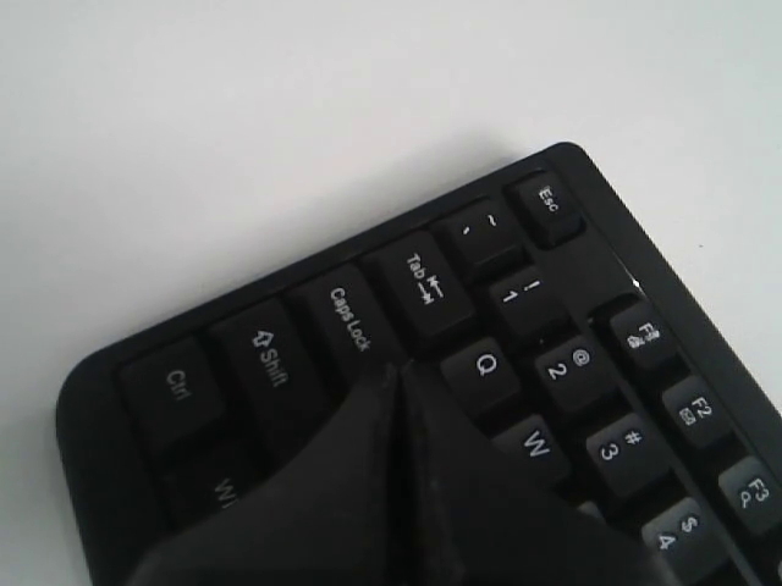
Query: In the gripper's camera frame: up or down to point at the keyboard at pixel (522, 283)?
Result: up
Query: Along the gripper's forward direction, how far do the fingertips have left to the keyboard, in centimetres?
Result: 2.7
Query: The keyboard right of the gripper? True or false?
Result: true
